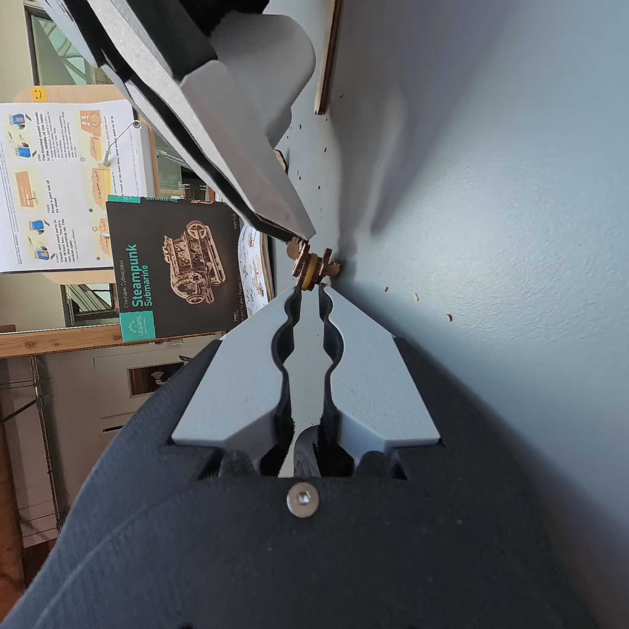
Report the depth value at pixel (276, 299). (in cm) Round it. 12
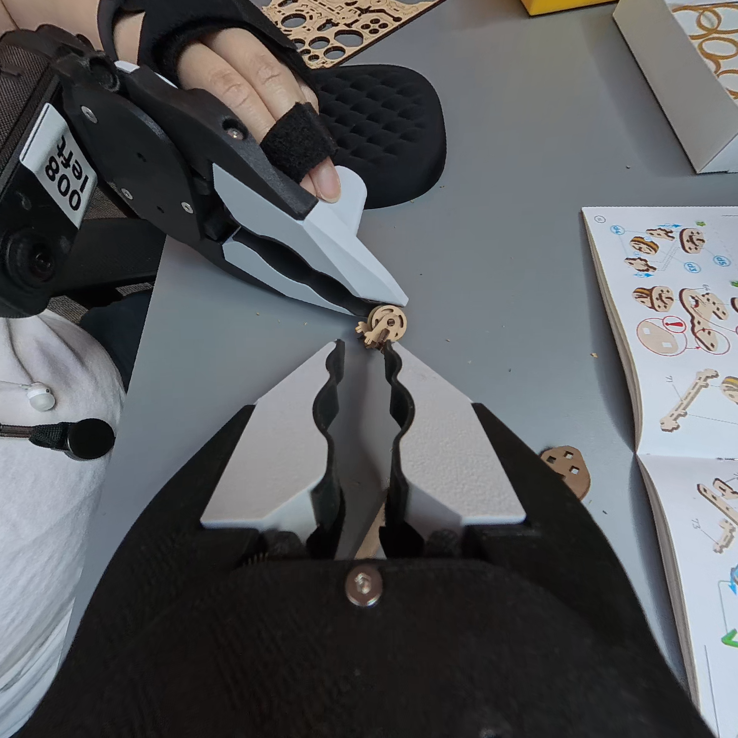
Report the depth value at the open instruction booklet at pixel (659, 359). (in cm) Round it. 15
